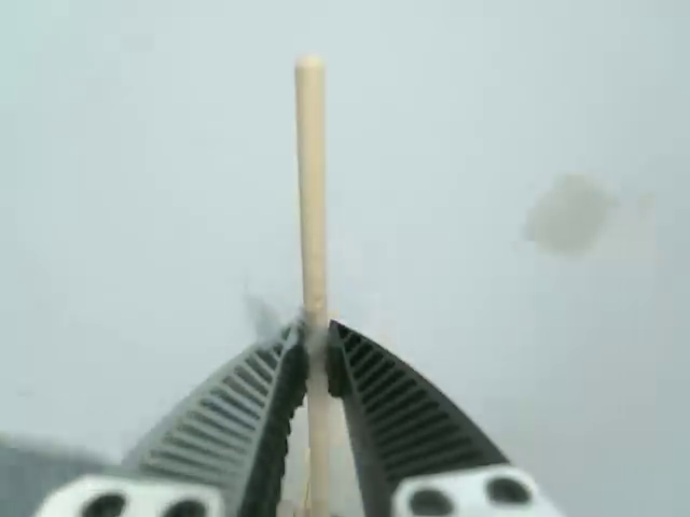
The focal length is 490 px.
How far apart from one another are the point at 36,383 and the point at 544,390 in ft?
1.510

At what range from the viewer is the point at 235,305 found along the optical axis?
41.1 centimetres

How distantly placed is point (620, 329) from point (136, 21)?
0.467 metres

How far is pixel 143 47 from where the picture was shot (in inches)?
13.09

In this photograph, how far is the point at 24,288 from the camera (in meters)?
0.391

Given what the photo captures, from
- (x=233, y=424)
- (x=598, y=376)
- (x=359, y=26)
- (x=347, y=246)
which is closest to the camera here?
(x=233, y=424)

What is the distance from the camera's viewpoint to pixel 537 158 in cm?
38.6

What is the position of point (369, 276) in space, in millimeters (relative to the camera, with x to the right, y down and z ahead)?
(22, 13, 411)

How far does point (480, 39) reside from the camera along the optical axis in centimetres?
34.9

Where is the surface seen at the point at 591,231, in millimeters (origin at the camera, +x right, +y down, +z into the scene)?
(209, -26, 413)

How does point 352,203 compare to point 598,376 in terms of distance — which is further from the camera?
point 598,376

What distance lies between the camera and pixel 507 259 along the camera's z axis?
0.415 meters

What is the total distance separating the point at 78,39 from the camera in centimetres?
32.8

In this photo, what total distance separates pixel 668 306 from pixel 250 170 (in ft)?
1.278

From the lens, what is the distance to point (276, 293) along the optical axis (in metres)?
0.410

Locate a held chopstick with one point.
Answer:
(311,194)

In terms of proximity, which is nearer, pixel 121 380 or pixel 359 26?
pixel 359 26

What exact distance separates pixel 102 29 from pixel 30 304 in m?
0.223
